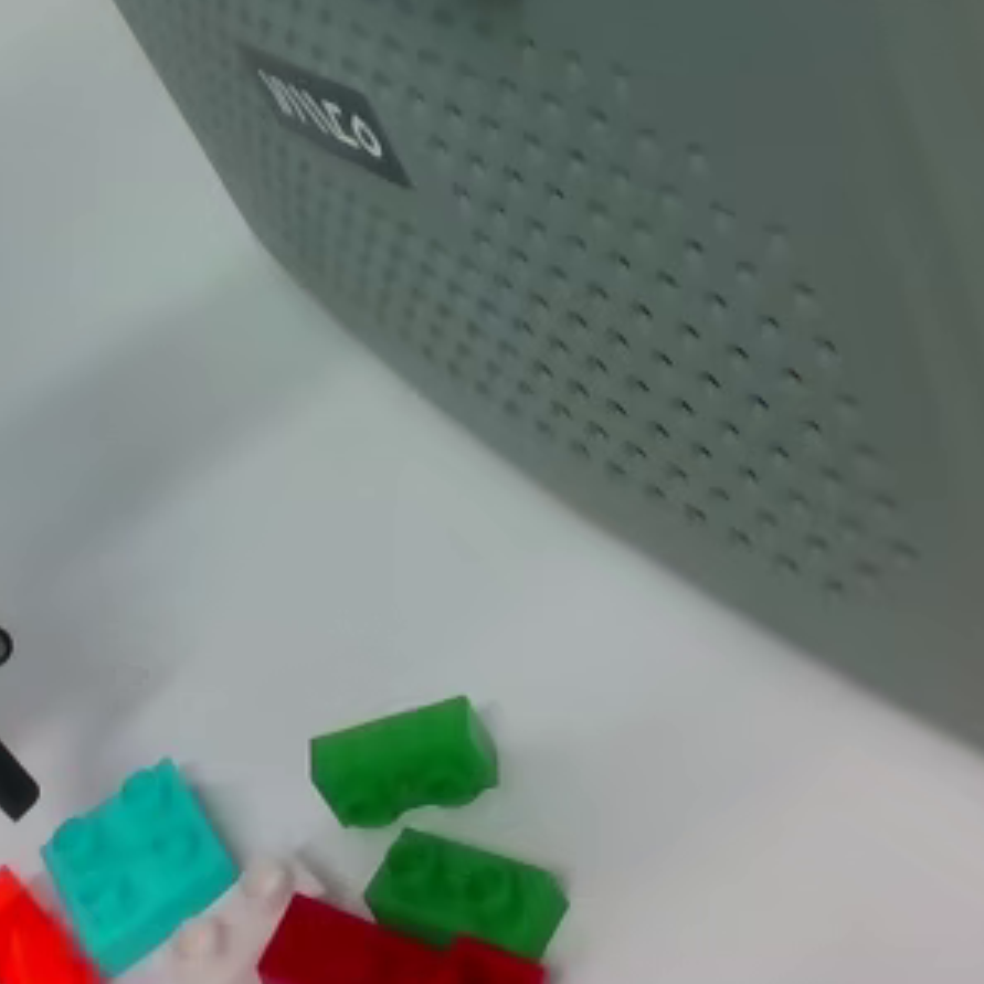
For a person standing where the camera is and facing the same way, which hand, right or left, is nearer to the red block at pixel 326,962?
left
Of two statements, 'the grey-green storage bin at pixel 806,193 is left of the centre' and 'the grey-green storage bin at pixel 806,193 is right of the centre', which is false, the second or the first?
the first
